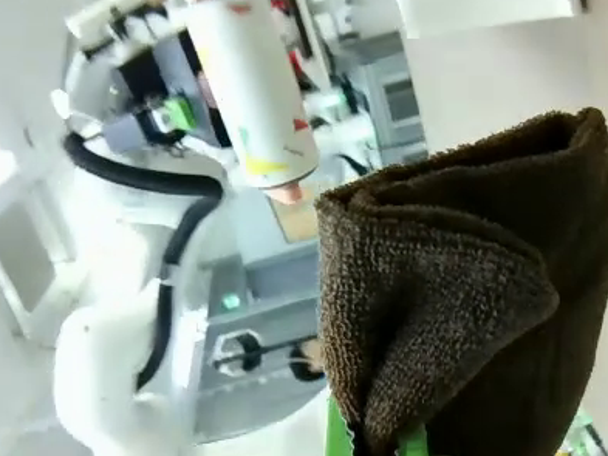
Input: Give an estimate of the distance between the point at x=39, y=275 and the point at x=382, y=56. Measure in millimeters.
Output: Around 2056 mm.
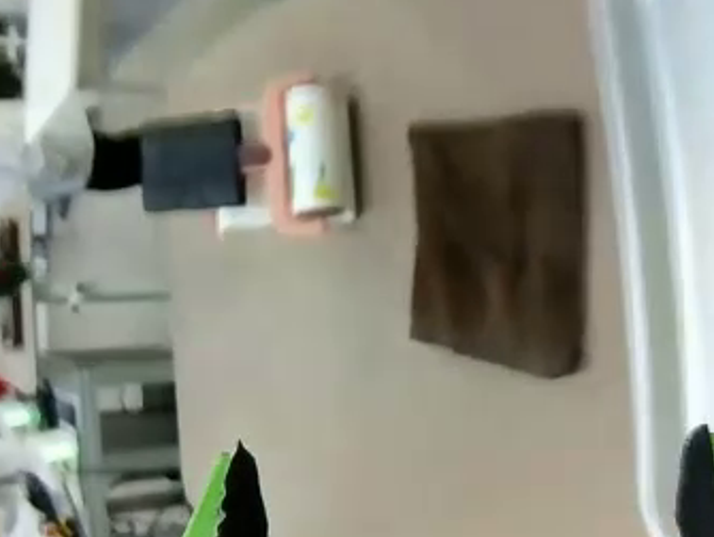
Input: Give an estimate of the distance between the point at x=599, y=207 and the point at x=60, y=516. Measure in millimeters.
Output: Around 2225 mm.
